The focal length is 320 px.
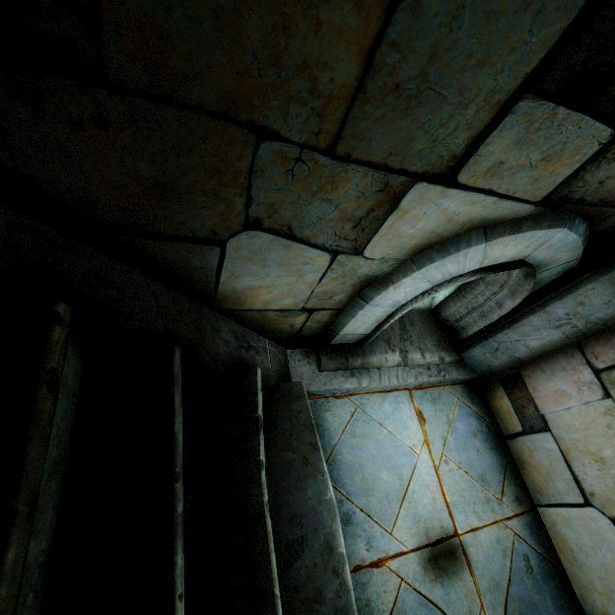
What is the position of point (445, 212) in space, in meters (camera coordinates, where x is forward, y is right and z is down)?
(1.22, 0.53, -0.37)

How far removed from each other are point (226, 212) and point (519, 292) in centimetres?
176

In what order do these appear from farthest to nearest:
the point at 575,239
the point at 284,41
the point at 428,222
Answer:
1. the point at 575,239
2. the point at 428,222
3. the point at 284,41

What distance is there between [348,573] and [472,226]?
62.4 inches

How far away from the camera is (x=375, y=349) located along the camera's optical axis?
2.15 metres

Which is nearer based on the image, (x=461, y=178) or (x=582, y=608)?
(x=461, y=178)

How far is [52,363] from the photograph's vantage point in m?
0.73

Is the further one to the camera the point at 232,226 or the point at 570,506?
the point at 570,506

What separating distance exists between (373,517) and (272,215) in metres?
1.72

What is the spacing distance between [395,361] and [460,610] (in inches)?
53.1

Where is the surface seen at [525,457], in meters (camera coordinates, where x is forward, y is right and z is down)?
(2.22, 1.53, 1.06)

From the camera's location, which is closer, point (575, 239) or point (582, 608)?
point (575, 239)

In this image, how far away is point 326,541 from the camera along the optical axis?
1408 millimetres

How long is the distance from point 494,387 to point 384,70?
7.98 ft

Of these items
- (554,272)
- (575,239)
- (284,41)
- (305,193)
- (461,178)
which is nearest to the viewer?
(284,41)

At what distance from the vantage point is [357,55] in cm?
71

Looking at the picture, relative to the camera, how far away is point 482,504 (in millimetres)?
2032

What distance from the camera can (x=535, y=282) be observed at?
5.94 feet

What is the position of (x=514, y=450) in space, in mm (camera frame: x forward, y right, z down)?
(2295, 1505, 1041)

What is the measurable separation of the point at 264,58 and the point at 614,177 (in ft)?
4.56

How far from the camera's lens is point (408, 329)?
7.71ft

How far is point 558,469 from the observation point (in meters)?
2.03

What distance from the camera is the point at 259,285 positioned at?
141 cm
